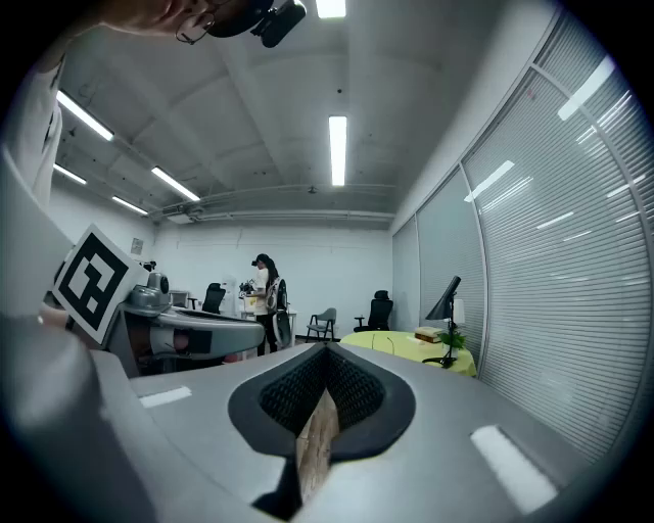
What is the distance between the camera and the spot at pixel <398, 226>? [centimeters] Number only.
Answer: 290.3
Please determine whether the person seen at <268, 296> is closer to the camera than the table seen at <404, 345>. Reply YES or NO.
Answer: NO
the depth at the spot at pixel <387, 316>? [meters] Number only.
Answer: 2.715
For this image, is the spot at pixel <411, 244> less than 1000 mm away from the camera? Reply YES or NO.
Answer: NO
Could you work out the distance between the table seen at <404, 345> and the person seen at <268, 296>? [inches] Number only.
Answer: 63.1
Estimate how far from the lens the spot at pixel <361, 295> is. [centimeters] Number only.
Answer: 328.2
